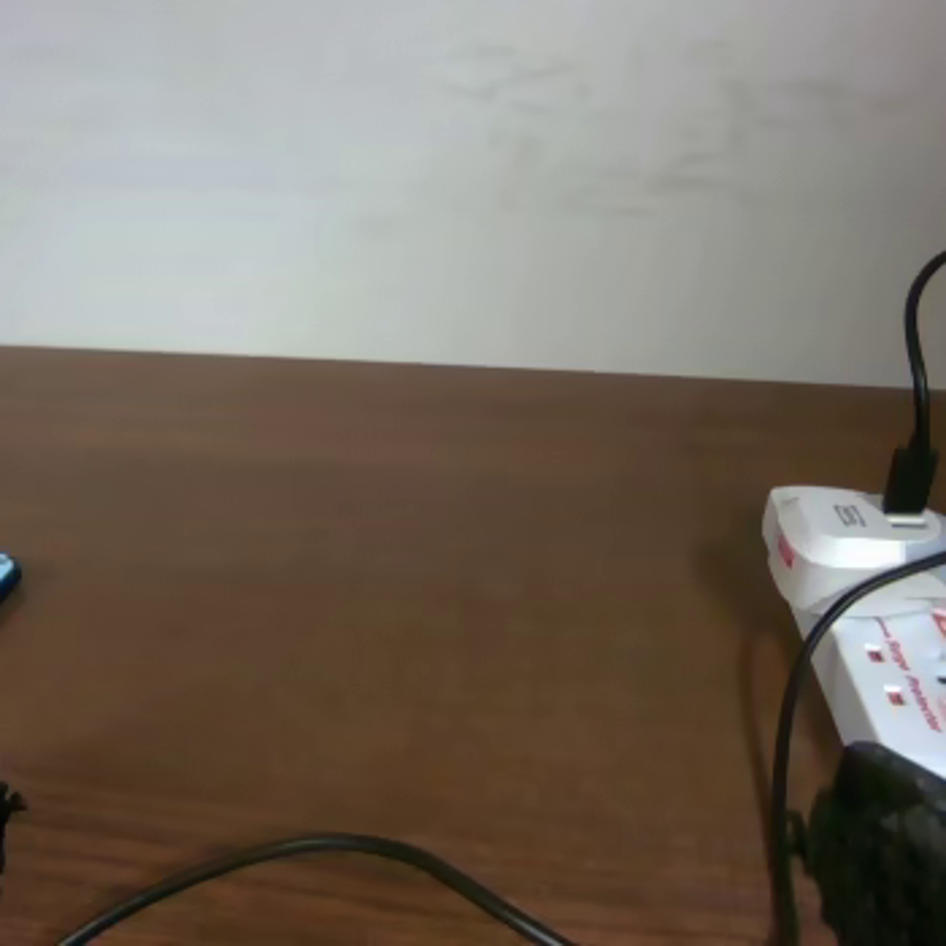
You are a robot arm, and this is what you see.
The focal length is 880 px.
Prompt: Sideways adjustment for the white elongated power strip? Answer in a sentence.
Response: I need to move sideways to line up with the white elongated power strip, and the move is 18.0 centimeters to the right.

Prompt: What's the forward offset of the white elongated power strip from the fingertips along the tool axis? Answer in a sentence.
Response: Measured along the approach axis, the fingertips are short of the white elongated power strip by 18.2 centimeters.

